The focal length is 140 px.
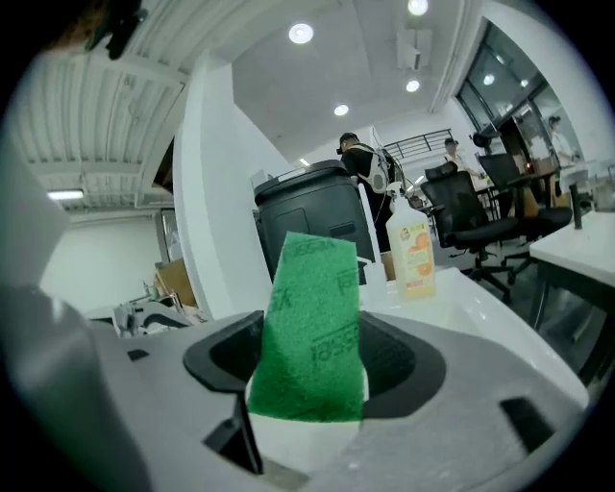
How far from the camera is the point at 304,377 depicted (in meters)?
0.069

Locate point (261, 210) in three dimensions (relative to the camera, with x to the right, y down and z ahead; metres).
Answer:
(-0.255, -0.167, 0.751)

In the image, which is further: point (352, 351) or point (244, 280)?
point (244, 280)

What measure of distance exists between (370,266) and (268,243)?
1.777 feet

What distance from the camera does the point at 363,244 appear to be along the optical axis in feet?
2.087

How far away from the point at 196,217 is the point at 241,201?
0.698 ft

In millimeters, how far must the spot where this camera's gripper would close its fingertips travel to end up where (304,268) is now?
35

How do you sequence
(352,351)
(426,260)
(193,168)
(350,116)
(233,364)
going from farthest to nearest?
(350,116)
(193,168)
(426,260)
(352,351)
(233,364)

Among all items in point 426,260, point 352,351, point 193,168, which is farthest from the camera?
point 193,168

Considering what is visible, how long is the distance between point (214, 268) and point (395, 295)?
1.985 feet

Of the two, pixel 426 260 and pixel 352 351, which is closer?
pixel 352 351

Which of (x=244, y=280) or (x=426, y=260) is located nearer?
(x=426, y=260)

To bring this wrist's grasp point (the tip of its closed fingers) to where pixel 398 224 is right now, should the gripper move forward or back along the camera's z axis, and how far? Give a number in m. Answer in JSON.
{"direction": "forward", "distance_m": 0.209}

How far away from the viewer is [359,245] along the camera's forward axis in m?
0.635

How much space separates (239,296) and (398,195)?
24.30 inches

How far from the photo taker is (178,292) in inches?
41.11

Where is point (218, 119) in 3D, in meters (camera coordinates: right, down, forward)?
(-0.474, -0.640, 0.549)

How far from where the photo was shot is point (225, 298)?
48.1cm

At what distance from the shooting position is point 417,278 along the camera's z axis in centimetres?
30.4

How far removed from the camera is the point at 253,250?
0.630 meters

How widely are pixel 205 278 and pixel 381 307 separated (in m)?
0.671

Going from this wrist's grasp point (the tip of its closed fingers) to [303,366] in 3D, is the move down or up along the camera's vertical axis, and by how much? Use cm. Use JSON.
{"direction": "down", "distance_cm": 2.3}

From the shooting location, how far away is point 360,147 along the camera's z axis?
3.152 ft

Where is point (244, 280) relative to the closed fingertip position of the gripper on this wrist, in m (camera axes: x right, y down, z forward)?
(-0.256, 0.102, 0.445)

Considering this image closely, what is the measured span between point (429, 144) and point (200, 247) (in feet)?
17.770

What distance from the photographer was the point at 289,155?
4.531m

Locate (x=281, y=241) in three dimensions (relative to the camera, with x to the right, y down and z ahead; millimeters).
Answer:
(-140, -1, 711)
